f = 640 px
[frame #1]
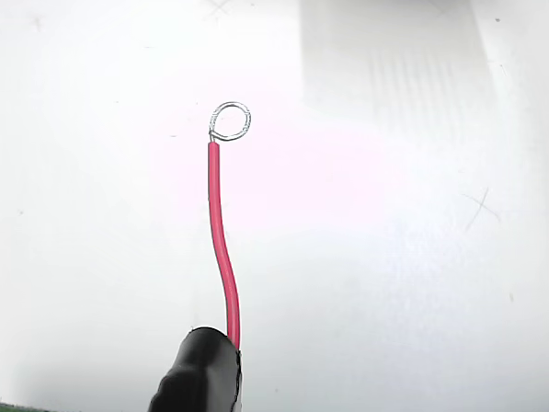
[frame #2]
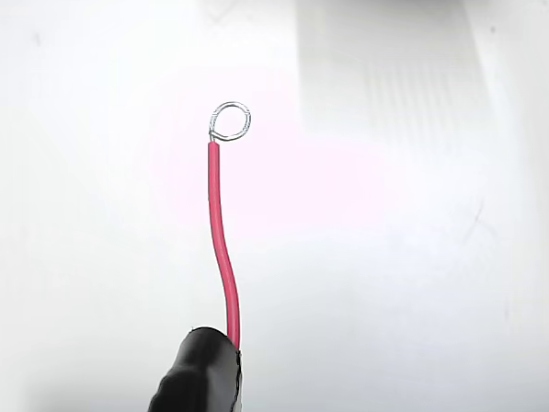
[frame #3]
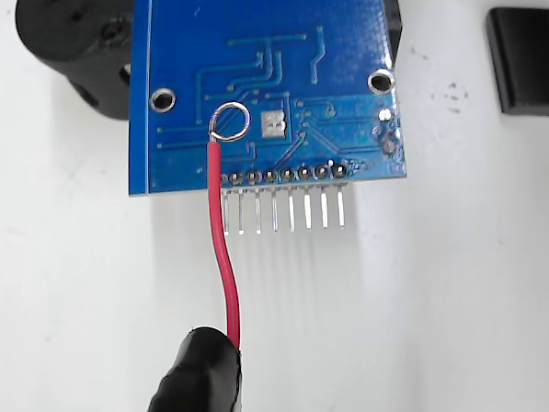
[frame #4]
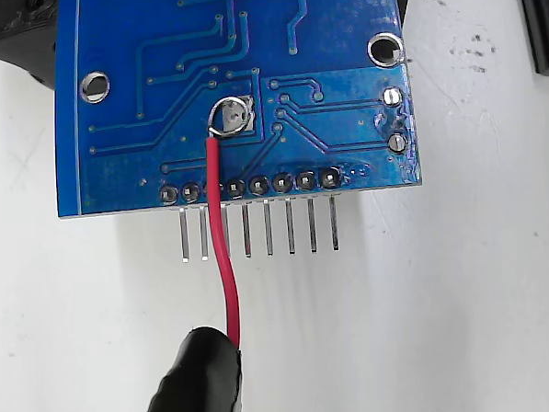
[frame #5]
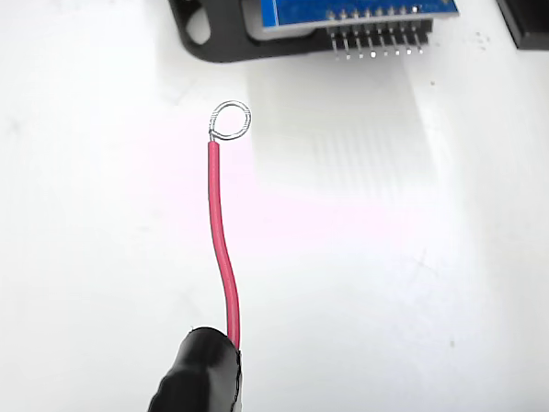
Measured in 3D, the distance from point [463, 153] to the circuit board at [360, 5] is 9.9cm.
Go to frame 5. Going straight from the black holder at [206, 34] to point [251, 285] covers 16.0cm.
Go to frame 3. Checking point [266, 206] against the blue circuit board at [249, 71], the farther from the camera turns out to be point [266, 206].
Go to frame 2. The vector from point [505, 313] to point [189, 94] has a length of 17.2cm.
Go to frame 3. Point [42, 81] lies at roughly 29.9cm from the camera.
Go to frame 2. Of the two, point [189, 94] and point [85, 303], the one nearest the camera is point [85, 303].
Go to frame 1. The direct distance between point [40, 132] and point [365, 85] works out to 15.3cm.
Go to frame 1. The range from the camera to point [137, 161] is 27.0cm.
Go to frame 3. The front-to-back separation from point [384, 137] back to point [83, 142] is 9.7cm.
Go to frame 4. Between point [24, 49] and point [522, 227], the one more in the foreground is point [24, 49].
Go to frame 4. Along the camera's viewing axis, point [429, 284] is 21.3cm out.
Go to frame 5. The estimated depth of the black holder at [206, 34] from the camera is 36.5cm.
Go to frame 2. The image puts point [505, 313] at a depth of 23.5cm.
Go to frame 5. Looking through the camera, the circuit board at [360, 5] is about 26.2cm away.
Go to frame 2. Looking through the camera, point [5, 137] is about 29.1cm away.
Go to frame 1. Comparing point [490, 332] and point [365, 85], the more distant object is point [365, 85].
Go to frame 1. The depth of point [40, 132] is 28.1cm.
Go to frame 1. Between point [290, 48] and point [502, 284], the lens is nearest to point [502, 284].
